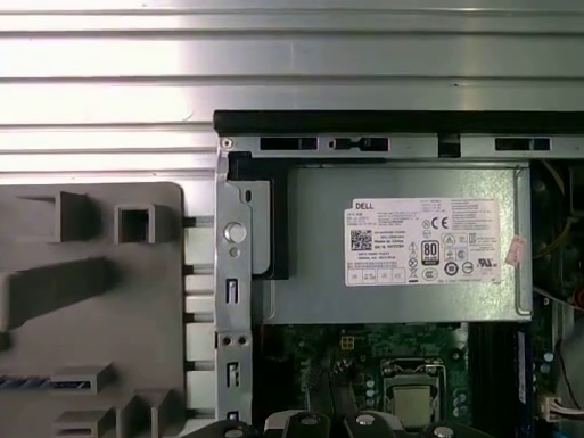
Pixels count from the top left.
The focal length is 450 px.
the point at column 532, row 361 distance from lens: 328 mm
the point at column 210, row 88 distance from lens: 378 mm
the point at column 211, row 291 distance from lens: 376 mm
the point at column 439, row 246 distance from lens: 219 mm
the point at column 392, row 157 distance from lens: 211 mm
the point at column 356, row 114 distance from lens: 209 mm
